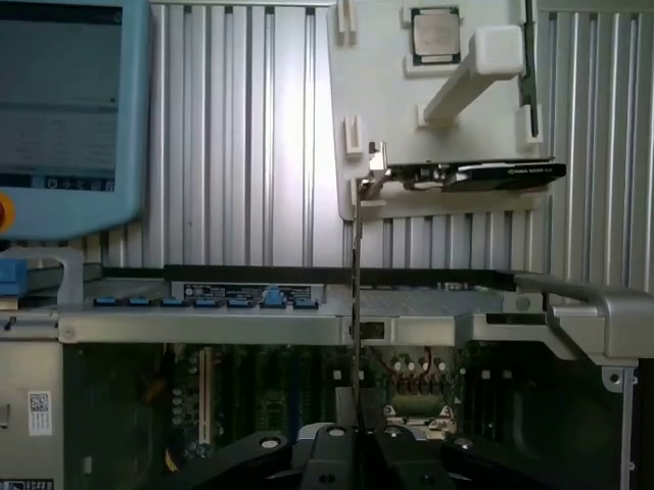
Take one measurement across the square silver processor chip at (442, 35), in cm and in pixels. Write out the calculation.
True span ≈ 4.2 cm
Edges: (414, 37), (459, 34)
Apparent span = √((459 - 414)² + (37 - 34)²) = 45 px
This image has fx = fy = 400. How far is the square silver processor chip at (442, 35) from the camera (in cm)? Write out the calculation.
Distance from the camera = focal length · true span / apparent span = 400 · 4.2 / 45 = 37.3 cm
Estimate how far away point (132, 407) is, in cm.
31.2
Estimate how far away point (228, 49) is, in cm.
39.0
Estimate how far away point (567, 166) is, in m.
0.398
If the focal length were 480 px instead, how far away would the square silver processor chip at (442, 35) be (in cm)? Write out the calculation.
Distance from the camera = focal length · true span / apparent span = 480 · 4.2 / 45 = 44.8 cm
